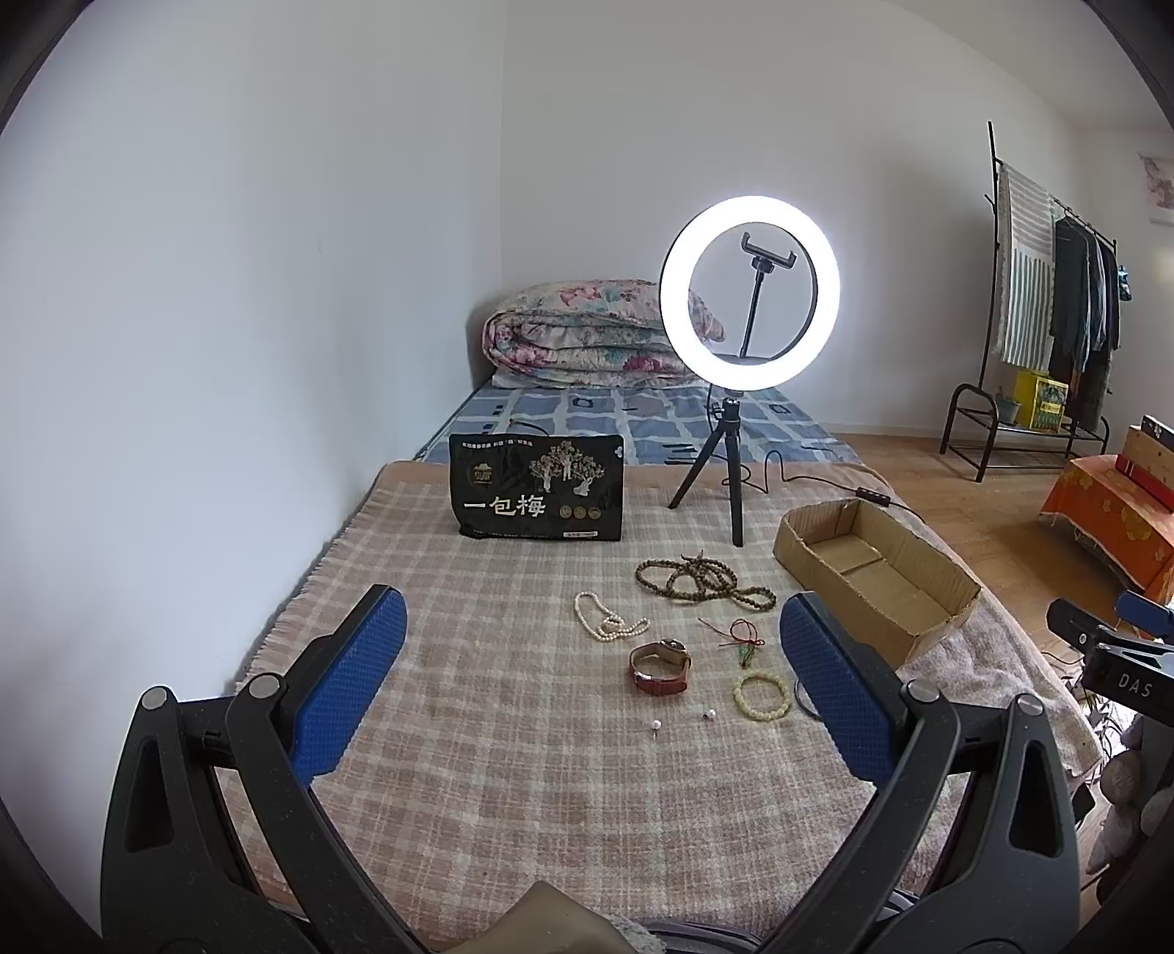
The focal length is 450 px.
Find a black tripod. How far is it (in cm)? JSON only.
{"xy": [764, 263], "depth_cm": 48.4}
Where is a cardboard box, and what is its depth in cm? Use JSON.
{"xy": [894, 591], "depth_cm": 47.4}
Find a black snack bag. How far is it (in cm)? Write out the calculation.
Pixel: (511, 485)
Edges: (450, 485), (622, 488)
Span in pixels = sqrt((622 - 450)^2 + (488 - 485)^2) = 172 px
Real span ≈ 23.4 cm
Depth = focal length * real span / span in pixels = 450 * 23.4 / 172 = 61.2 cm
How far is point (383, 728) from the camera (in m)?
0.328
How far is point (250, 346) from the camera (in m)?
0.397
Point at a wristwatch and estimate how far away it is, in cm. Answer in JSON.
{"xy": [670, 650], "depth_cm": 41.2}
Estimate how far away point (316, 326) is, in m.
0.531
